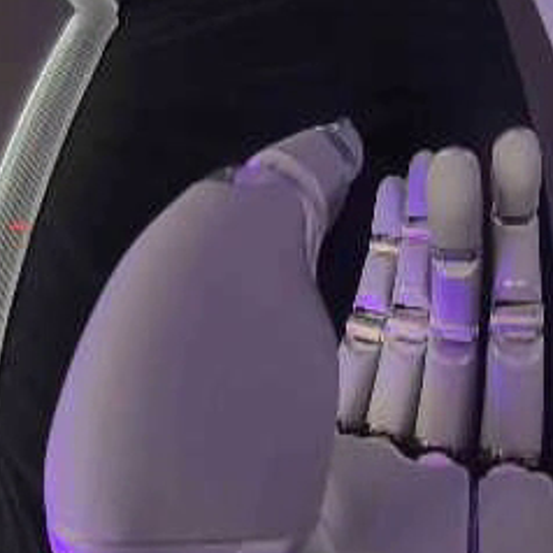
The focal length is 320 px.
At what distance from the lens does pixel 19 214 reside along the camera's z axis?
1.111 m

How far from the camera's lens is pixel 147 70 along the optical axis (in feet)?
3.735

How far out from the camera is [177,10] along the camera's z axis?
3.825 ft

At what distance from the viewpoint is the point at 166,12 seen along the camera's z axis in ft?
3.937

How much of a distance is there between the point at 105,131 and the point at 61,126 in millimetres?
296

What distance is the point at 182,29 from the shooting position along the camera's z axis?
111.9cm

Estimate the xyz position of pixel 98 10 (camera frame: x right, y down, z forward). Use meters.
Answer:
(-0.941, -1.068, 1.255)

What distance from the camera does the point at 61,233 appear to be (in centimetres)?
111.4

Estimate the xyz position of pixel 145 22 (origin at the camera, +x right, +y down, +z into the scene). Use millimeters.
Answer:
(-649, -957, 1249)

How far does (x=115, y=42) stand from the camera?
4.295ft

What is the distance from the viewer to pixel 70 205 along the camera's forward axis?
3.696 ft

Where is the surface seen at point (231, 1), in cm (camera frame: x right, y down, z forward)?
(-19.2, -85.4, 104.1)

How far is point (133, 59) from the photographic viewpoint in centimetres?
120.2
